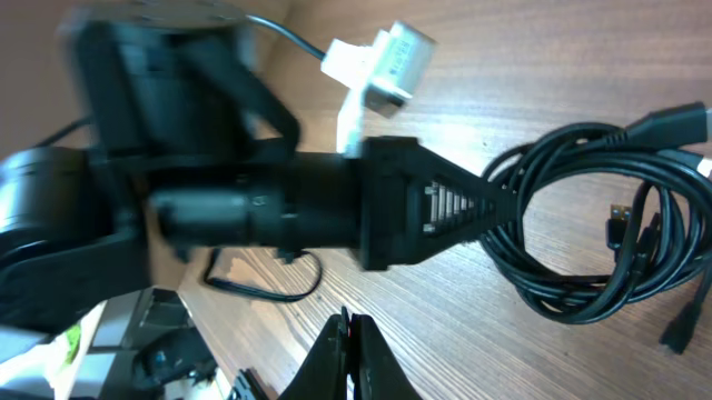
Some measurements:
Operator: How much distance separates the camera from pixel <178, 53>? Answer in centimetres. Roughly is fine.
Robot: 13
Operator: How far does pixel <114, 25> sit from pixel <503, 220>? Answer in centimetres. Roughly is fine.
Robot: 21
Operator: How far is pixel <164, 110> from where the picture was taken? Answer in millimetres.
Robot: 144
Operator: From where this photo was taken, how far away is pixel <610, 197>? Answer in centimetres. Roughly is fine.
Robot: 32
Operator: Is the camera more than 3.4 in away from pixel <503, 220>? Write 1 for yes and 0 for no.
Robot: 1
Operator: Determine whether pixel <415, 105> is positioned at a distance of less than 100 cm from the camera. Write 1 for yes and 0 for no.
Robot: 1
